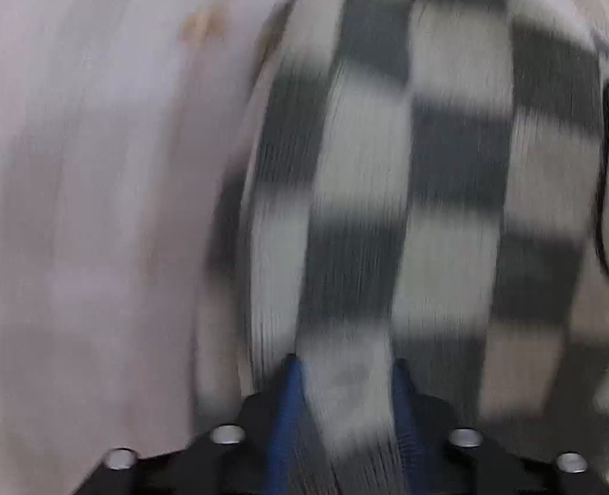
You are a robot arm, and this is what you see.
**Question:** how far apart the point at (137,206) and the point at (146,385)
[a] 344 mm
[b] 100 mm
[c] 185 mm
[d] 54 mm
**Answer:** [b] 100 mm

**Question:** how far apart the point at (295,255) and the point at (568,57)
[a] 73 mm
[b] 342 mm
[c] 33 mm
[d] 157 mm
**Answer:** [d] 157 mm

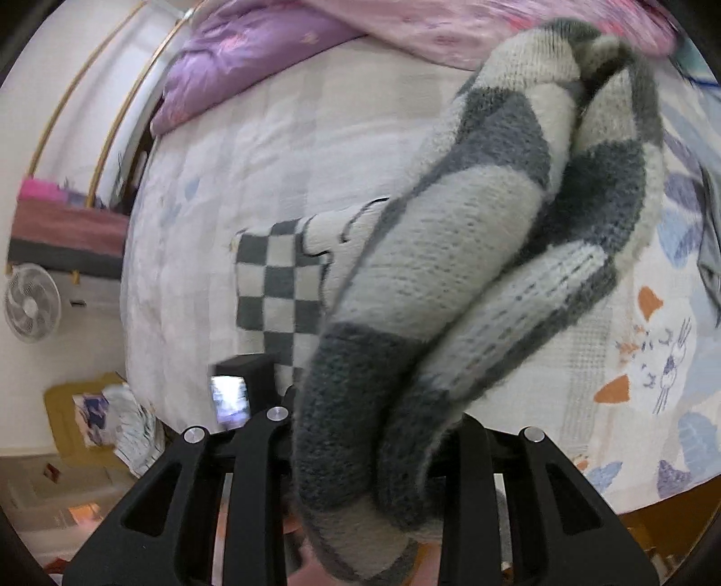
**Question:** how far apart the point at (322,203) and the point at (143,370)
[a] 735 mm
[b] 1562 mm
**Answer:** [a] 735 mm

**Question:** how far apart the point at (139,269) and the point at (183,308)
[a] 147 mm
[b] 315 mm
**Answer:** [b] 315 mm

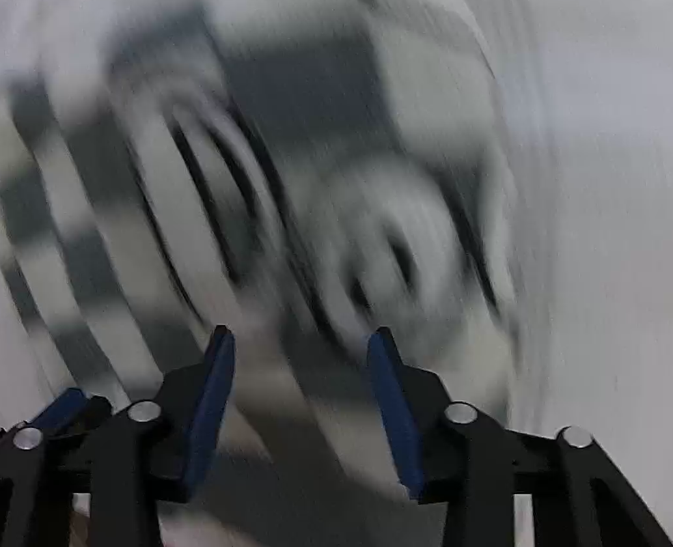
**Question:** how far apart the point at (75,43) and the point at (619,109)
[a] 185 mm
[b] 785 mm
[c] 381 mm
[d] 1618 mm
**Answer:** [c] 381 mm

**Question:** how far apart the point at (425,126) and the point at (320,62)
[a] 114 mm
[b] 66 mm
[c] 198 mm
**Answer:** [b] 66 mm

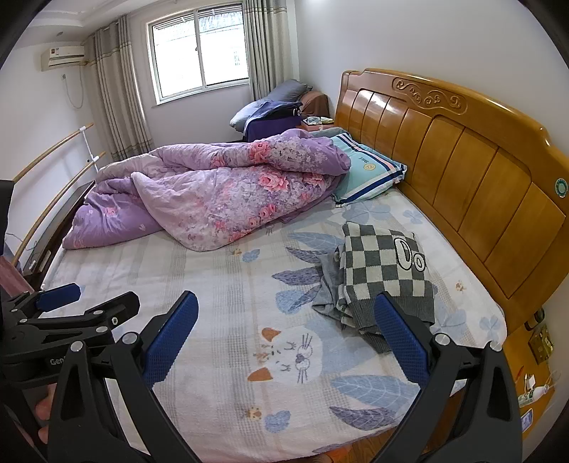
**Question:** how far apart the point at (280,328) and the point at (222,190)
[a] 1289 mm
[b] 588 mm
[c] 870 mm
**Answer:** [b] 588 mm

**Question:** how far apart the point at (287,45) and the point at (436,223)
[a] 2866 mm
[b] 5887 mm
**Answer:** [a] 2866 mm

